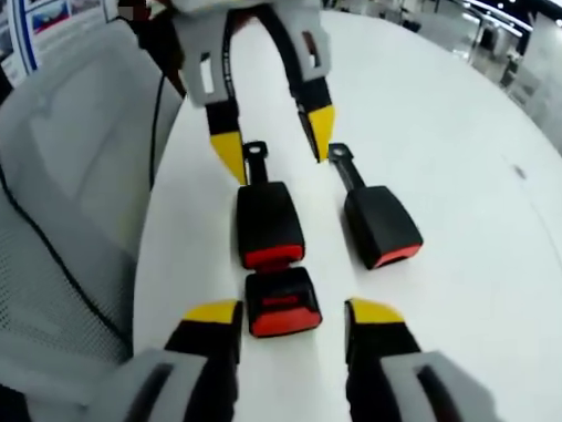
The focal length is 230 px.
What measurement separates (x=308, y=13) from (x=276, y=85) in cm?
28.1

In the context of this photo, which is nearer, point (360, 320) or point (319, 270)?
point (360, 320)

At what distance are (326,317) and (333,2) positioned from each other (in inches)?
215.64

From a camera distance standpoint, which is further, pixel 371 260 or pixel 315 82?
pixel 371 260

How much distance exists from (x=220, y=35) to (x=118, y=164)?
19.0 cm

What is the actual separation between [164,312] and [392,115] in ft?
1.32

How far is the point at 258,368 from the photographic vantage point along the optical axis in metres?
0.14

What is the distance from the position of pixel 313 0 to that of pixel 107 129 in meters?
0.24

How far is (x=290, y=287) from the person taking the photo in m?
0.15

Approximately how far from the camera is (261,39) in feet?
1.92

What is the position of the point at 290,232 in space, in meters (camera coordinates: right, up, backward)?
(0.007, -0.016, -0.174)

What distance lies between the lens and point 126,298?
178 millimetres

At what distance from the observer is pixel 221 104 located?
13.6 cm

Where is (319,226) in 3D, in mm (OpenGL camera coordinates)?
(35, -14, -214)

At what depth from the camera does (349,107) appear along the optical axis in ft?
1.10

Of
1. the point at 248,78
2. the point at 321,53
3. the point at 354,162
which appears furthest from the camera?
the point at 248,78

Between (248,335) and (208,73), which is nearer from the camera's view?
(248,335)

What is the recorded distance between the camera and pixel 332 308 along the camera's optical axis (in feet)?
0.56

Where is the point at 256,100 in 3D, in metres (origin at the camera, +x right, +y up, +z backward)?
(-0.040, 0.176, -0.342)

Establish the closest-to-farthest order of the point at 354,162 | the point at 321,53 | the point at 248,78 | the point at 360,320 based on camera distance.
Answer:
the point at 360,320, the point at 321,53, the point at 354,162, the point at 248,78

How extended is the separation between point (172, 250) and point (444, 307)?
25.6cm

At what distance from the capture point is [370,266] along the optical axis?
181 mm

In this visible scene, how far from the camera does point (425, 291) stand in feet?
0.57
